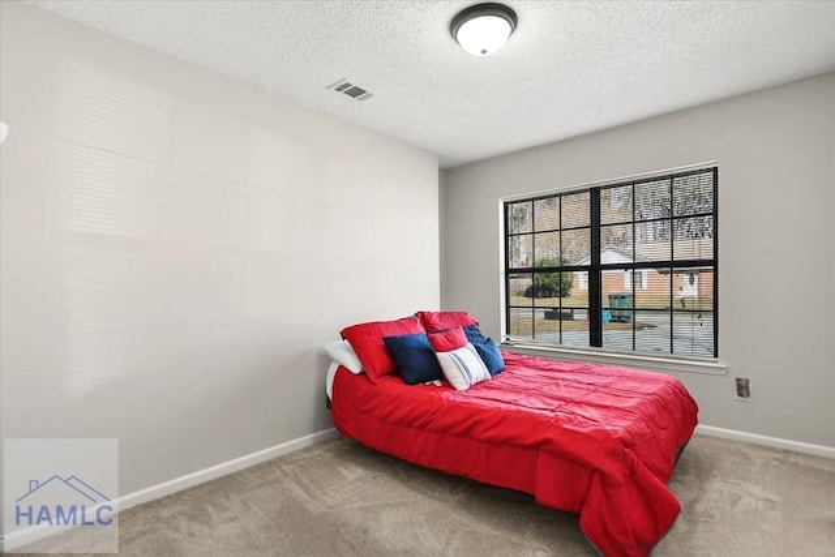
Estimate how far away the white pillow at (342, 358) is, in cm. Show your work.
Edges: (329, 341), (362, 372)
True size ≈ 32.6 cm
Apparent size = √((362 - 329)² + (372 - 341)²) = 45 px
Focal length ≈ 430 px
Distance from the camera = focal length × true size / apparent size = 430 × 32.6 / 45 = 311.5 cm
